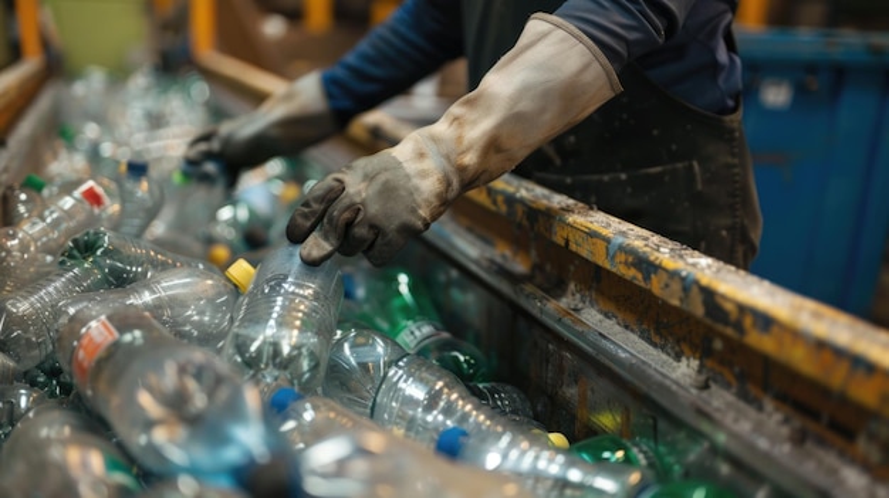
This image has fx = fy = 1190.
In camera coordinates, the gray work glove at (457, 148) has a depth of 1124 millimeters.
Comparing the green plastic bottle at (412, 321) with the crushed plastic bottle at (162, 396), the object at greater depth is the green plastic bottle.
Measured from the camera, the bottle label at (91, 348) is 992 millimeters away.
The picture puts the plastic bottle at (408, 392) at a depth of 1132 millimeters.
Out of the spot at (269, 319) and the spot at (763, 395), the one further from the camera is the spot at (269, 319).
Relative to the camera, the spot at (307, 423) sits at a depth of 1006 millimeters.
